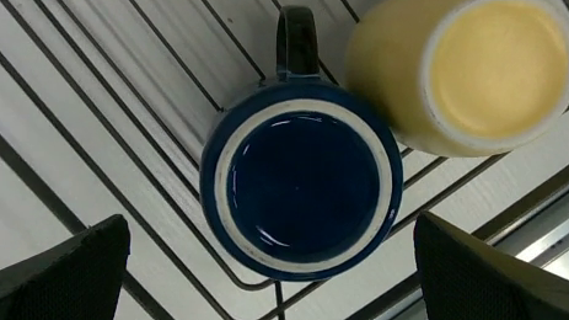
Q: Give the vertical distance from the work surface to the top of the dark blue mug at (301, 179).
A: around 0.110 m
